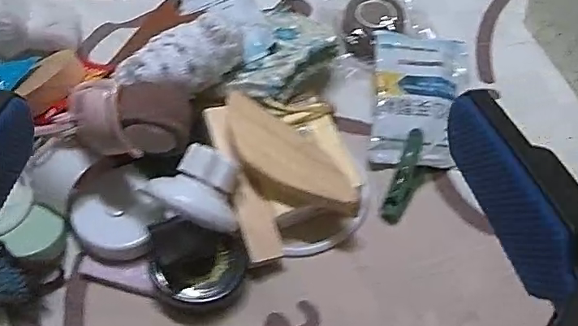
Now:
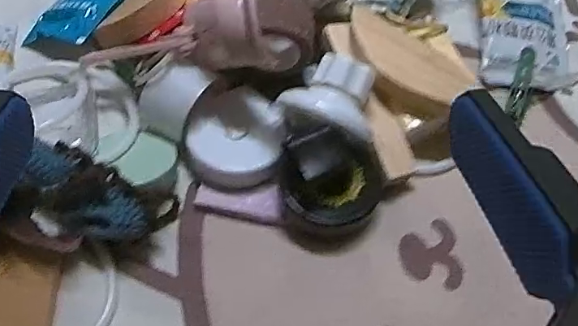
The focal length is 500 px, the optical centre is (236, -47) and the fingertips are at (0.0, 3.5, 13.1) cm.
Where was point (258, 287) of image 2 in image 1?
out of view
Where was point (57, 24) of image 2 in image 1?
out of view
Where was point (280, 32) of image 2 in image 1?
[150, 121]
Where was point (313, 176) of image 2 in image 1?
[170, 261]
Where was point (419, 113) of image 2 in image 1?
[289, 200]
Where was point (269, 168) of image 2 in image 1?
[143, 246]
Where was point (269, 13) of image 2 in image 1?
[142, 102]
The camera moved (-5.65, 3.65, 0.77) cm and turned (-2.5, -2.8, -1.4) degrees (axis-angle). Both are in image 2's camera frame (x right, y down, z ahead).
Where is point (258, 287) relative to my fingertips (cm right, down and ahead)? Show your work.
Same point in image 1: out of view, so can't triangulate
Depth by eye ≈ 18.4 cm
Right of the camera ≈ 1.0 cm
Down from the camera ≈ 14.7 cm
Offset = (right, down, depth) − fingertips = (1.0, 14.7, 18.4) − (0.0, 3.5, 13.1) = (1.0, 11.2, 5.3) cm
Would closing now pinch that exact spot? no
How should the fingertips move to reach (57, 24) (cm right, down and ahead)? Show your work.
Same point in image 1: out of view, so can't triangulate
Depth by eye ≈ 30.7 cm
Right of the camera ≈ -11.6 cm
Down from the camera ≈ 4.6 cm
Offset = (right, down, depth) − fingertips = (-11.6, 4.6, 30.7) − (0.0, 3.5, 13.1) = (-11.6, 1.1, 17.6) cm
Would closing now pinch that exact spot? no
